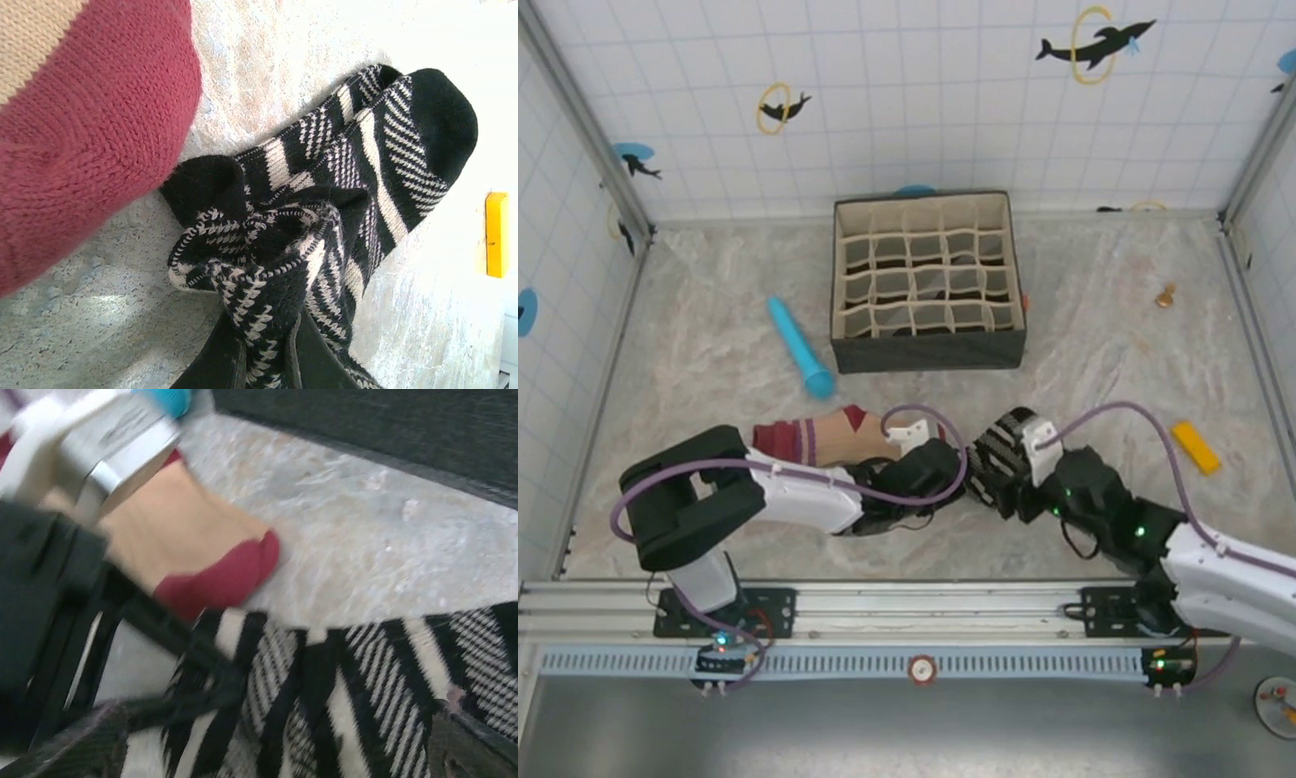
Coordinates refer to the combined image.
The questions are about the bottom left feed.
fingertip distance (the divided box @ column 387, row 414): 225 mm
